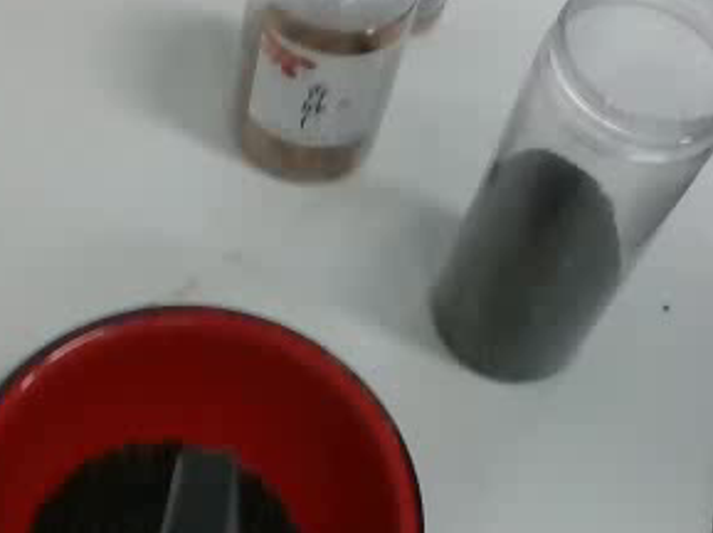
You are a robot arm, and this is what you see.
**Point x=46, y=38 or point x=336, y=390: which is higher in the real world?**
point x=336, y=390

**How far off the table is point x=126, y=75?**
about 0 cm

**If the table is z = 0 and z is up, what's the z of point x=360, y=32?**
about 10 cm

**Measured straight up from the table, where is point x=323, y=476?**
about 2 cm

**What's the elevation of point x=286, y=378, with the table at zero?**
about 5 cm

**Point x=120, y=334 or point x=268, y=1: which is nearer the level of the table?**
point x=120, y=334

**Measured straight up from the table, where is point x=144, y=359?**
about 4 cm

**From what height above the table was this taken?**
about 52 cm

